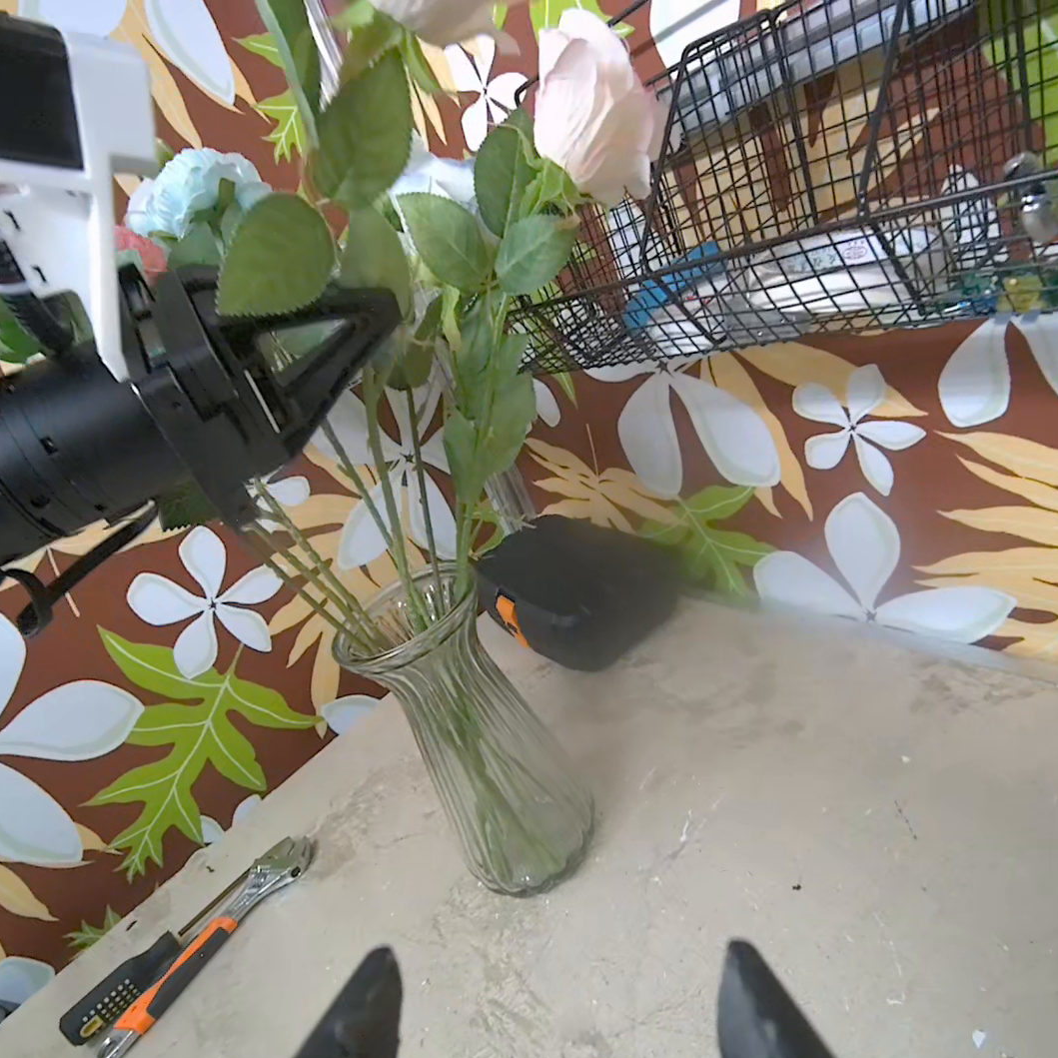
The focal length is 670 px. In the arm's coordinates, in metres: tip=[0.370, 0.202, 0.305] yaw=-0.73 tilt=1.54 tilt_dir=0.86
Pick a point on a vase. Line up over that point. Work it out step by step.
Vase: pixel (481, 746)
Where the gripper would land: below the picture
Error right in the picture ≈ -0.117 m
Error up in the picture ≈ 0.279 m
Picture right, in the arm's axes = (cos(yaw), sin(yaw)) = (cos(-0.73), sin(-0.73)) = (0.745, -0.667)
Picture up, in the arm's axes = (-sin(yaw), cos(yaw)) = (0.667, 0.745)
Move = error right × picture right + error up × picture up = -0.117 × (0.745, -0.667) + 0.279 × (0.667, 0.745) = (0.099, 0.286) m
Target = tip + move = (0.370, 0.202) + (0.099, 0.286) = (0.469, 0.488) m
Distance to move = √(0.099² + 0.286²) = 0.303 m
Lined up already (within 0.02 m)? 0.303 ≥ 0.02, so no
